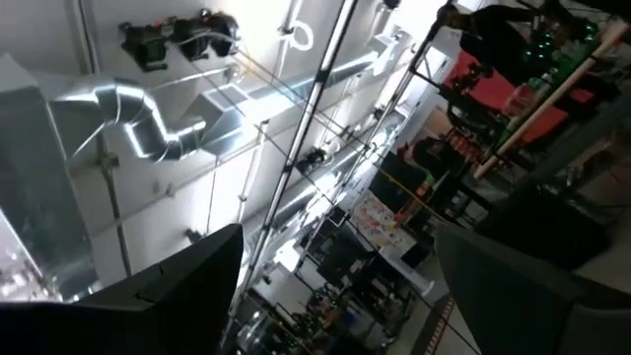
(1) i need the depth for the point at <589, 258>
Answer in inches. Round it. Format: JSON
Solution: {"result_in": 74}
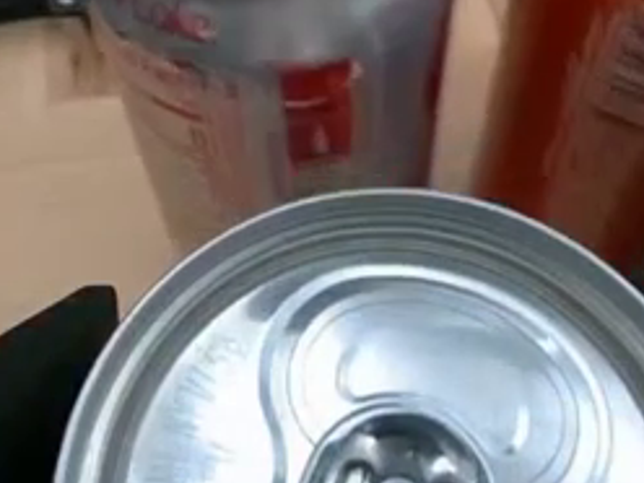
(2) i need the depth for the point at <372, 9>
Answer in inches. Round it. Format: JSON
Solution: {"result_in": 5}
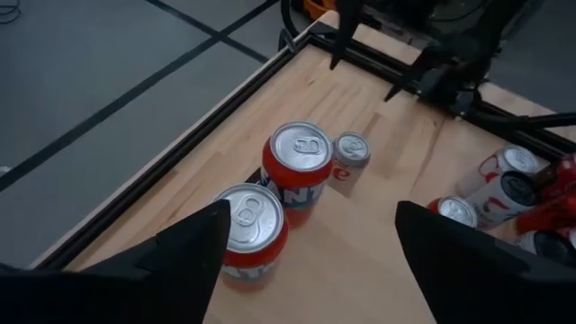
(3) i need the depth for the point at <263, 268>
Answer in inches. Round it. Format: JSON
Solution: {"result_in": 9}
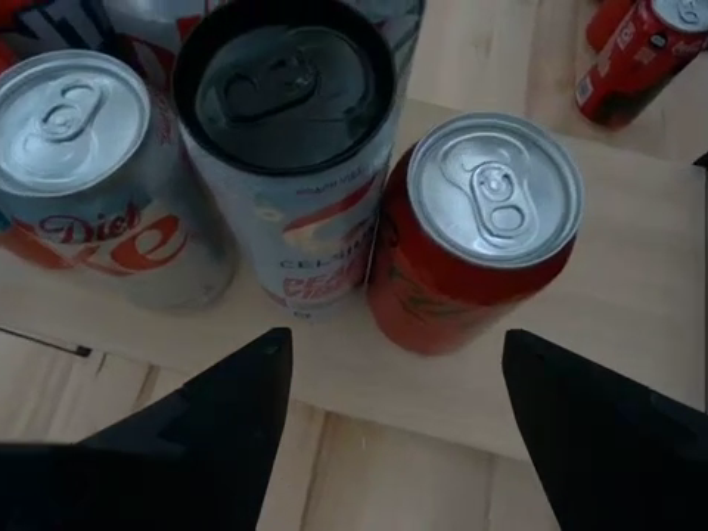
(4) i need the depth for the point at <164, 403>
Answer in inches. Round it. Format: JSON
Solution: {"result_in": 3}
